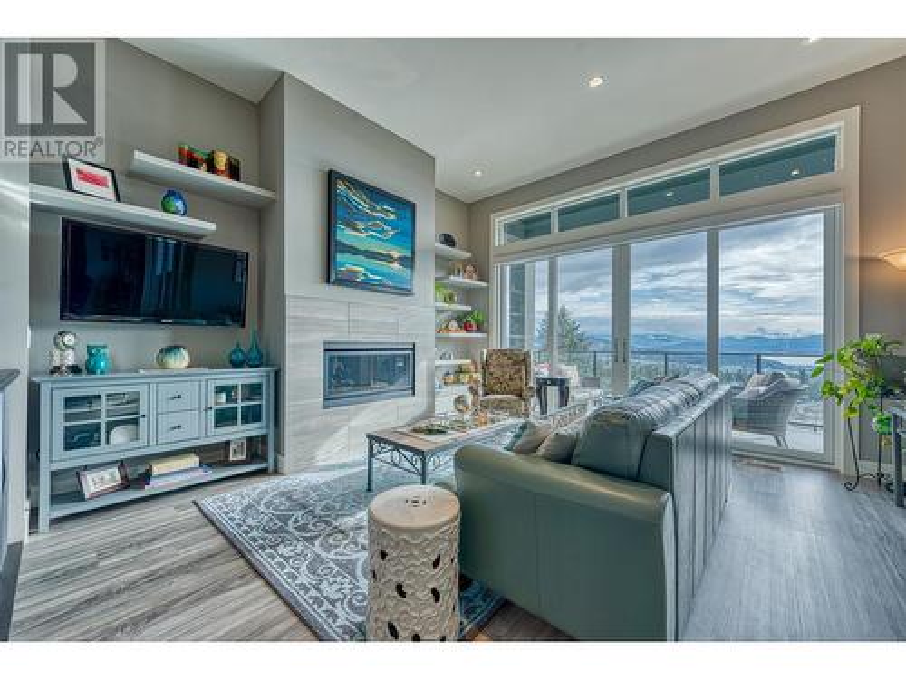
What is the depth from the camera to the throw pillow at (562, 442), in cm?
144.1
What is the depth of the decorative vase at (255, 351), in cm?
316.6
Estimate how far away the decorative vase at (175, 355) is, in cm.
277.7
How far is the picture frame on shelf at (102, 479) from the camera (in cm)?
243.4
